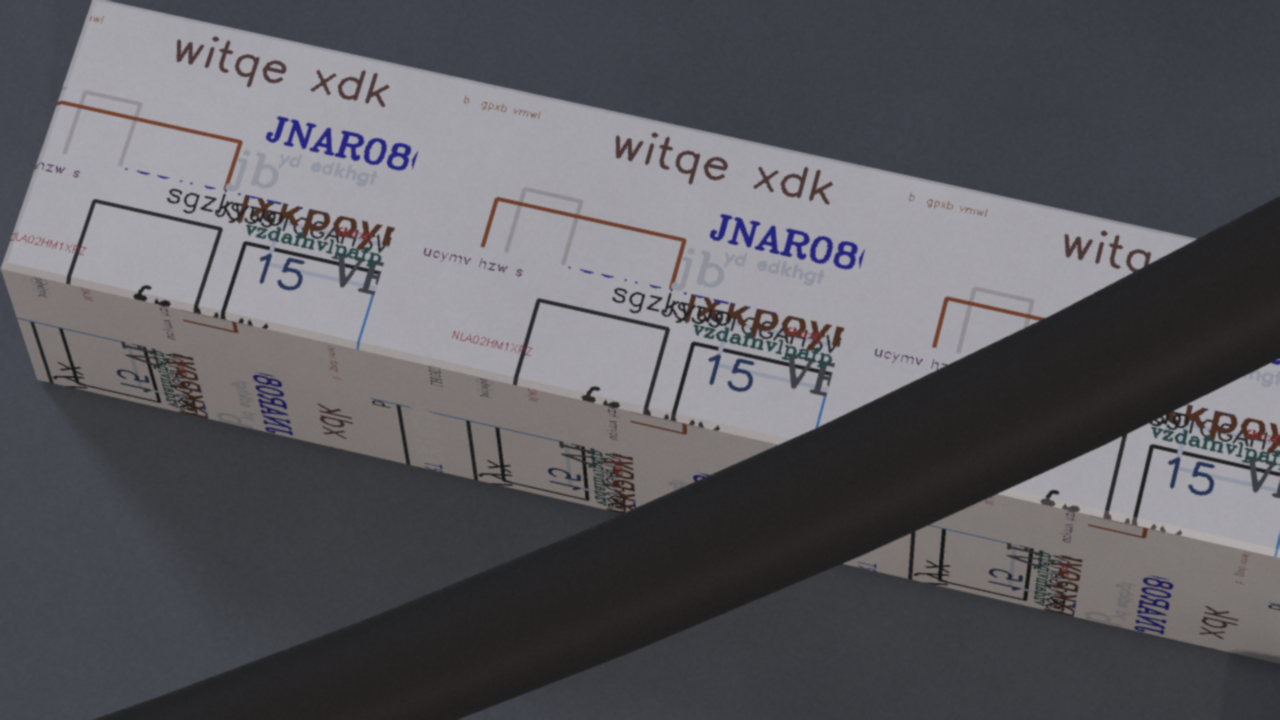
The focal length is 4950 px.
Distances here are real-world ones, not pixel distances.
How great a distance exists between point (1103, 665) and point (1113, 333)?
1.004ft

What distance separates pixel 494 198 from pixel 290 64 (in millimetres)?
35

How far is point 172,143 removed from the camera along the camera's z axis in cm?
67.7

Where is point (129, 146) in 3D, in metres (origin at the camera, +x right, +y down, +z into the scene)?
(-0.070, -0.029, 0.677)

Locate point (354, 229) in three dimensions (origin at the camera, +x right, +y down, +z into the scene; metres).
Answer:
(-0.039, -0.018, 0.671)

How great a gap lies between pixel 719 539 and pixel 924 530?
0.265m

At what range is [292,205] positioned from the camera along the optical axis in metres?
0.673

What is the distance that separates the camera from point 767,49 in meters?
0.725

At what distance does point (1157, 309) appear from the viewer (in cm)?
38.0

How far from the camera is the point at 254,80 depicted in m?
0.681

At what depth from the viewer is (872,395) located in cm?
65.9

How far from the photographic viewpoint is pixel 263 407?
0.692 m

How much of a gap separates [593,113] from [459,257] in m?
0.028

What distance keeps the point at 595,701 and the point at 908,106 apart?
0.335 feet

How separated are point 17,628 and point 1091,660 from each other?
149 millimetres

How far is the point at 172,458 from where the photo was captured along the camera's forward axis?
0.700 metres

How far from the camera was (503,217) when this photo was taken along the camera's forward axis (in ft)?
2.203

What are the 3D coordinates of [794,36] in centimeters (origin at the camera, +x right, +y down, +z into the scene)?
(2.3, -4.7, 72.5)
